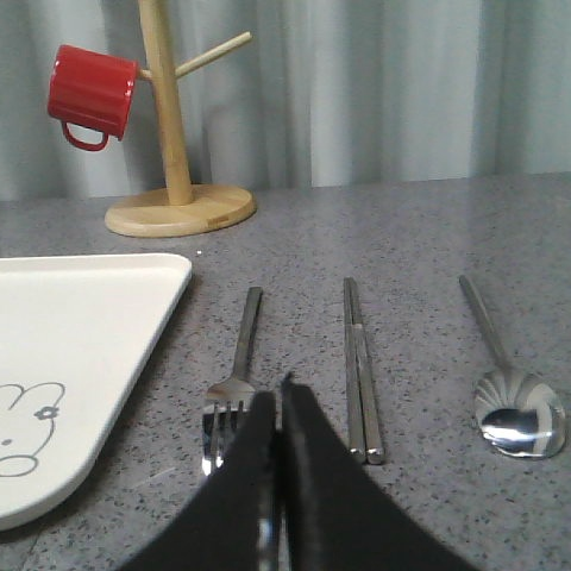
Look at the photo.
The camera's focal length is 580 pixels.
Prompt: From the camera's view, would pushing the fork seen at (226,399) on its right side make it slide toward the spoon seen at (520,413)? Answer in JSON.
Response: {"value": "no"}

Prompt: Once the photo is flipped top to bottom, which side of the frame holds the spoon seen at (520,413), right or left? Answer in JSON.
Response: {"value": "right"}

